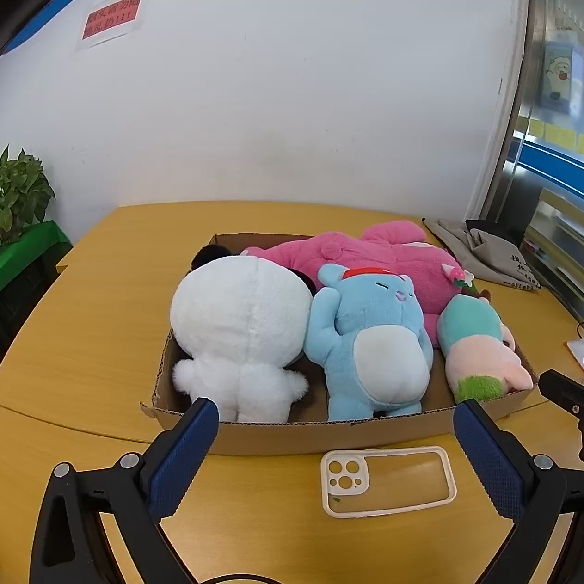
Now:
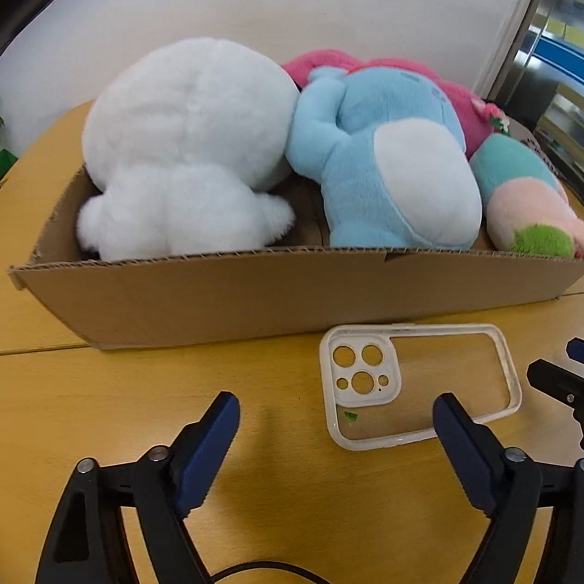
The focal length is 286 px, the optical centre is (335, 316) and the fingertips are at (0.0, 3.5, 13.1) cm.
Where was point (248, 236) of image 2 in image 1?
[283, 402]
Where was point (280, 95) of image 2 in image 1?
[300, 315]
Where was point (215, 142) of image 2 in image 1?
[264, 353]
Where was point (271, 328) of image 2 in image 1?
[291, 451]
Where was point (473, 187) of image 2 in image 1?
[419, 365]
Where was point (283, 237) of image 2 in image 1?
[302, 398]
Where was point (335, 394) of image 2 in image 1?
[328, 487]
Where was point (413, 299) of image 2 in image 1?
[378, 437]
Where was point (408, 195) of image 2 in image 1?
[372, 382]
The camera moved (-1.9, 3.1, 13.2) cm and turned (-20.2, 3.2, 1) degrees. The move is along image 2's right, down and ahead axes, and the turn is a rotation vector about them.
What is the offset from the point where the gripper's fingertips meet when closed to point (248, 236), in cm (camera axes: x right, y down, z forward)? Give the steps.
Same point in image 1: (283, 402)
Lens distortion: too large to triangulate
Depth ≈ 14.2 cm
Right of the camera ≈ -4.6 cm
Down from the camera ≈ -4.3 cm
From the fingertips = (right, down, depth) − fingertips = (-4.6, -4.3, 14.2) − (0.0, 3.5, 13.1) = (-4.6, -7.8, 1.1) cm
Between the fingers? no
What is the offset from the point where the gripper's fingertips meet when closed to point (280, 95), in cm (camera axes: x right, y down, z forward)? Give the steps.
Same point in image 1: (300, 315)
Lens distortion: too large to triangulate
Depth ≈ 12.7 cm
Right of the camera ≈ -3.2 cm
Down from the camera ≈ -12.9 cm
From the fingertips = (right, down, depth) − fingertips = (-3.2, -12.9, 12.7) − (0.0, 3.5, 13.1) = (-3.2, -16.4, -0.4) cm
Between the fingers? no
